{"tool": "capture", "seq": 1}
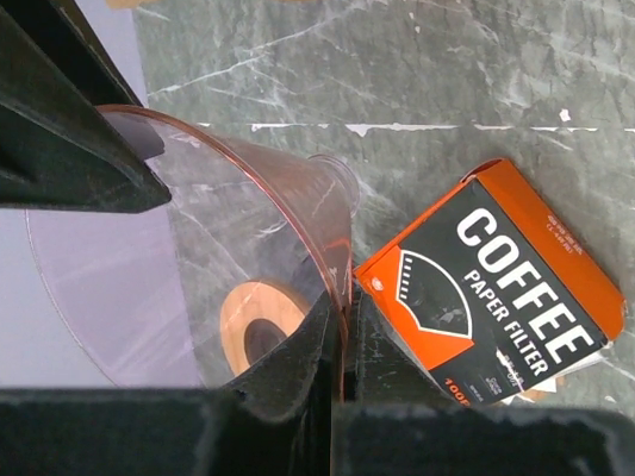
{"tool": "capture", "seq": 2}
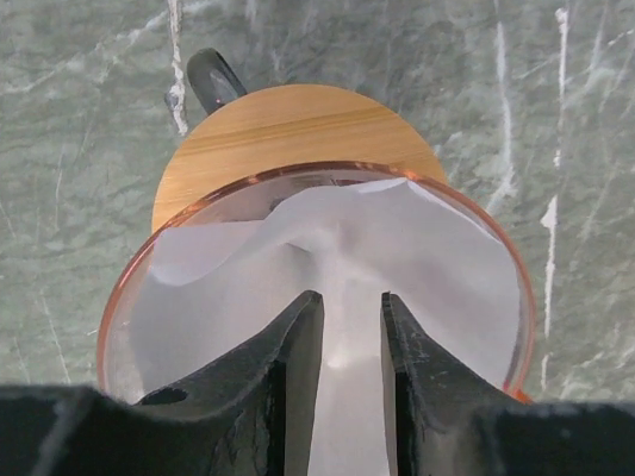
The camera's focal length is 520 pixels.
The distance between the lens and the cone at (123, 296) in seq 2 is 12.3 centimeters.
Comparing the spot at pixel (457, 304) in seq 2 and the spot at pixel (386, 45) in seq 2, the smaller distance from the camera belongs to the spot at pixel (457, 304) in seq 2.
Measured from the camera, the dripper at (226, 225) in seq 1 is 20.0 centimeters away.
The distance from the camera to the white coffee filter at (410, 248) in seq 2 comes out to 12.9 centimeters.
